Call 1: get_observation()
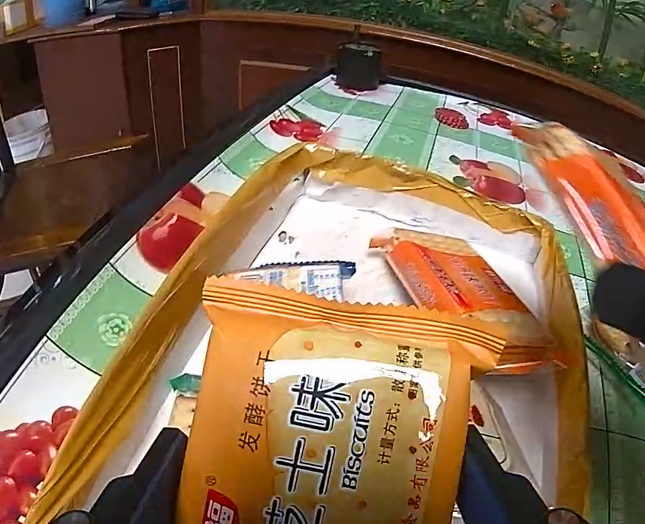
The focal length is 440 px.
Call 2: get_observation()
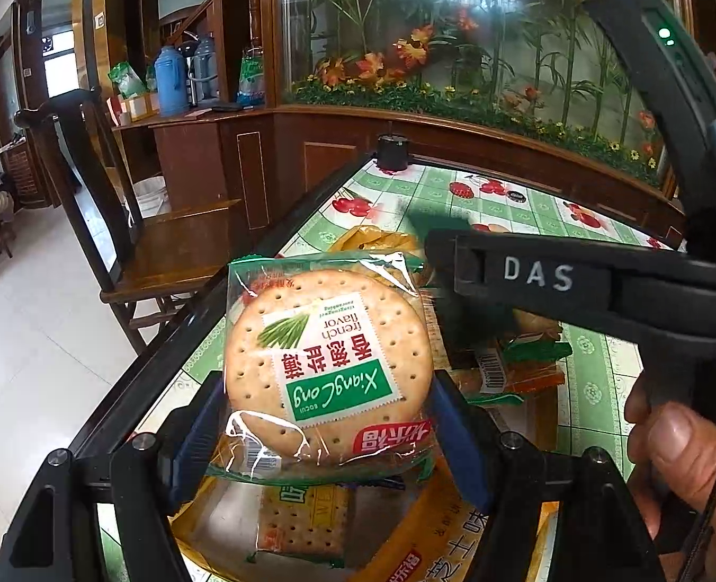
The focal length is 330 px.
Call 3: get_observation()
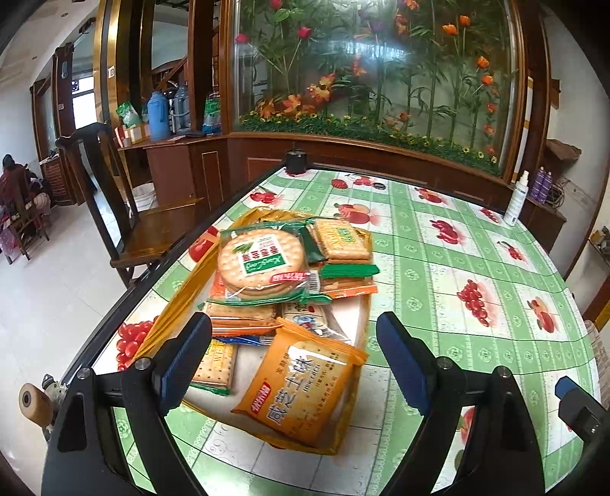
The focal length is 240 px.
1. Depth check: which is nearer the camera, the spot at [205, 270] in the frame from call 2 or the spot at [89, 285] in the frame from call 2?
I'd say the spot at [205, 270] in the frame from call 2.
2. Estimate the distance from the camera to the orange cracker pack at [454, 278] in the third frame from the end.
Roughly 0.217 m.
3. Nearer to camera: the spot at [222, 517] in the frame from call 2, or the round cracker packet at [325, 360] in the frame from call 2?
It's the round cracker packet at [325, 360] in the frame from call 2.
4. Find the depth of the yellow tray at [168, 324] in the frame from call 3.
It's about 0.202 m away.
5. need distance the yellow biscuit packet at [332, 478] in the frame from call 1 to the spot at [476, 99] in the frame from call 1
Estimated: 0.606 m.
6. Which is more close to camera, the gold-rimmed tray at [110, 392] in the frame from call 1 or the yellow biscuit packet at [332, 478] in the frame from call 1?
Looks like the yellow biscuit packet.
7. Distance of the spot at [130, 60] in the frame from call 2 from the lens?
It's about 1.161 m away.
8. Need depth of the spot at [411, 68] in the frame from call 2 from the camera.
The spot at [411, 68] in the frame from call 2 sits about 1.018 m away.
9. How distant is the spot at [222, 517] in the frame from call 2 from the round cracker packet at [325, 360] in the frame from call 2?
Around 0.125 m.
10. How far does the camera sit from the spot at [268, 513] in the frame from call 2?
Roughly 0.137 m from the viewpoint.
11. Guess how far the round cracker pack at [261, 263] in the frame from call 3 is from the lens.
The camera is 0.188 m from the round cracker pack at [261, 263] in the frame from call 3.
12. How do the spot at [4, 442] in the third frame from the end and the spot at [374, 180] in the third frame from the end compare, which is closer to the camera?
The closer one is the spot at [4, 442] in the third frame from the end.
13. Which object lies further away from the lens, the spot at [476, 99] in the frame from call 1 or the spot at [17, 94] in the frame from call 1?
I'd go with the spot at [17, 94] in the frame from call 1.
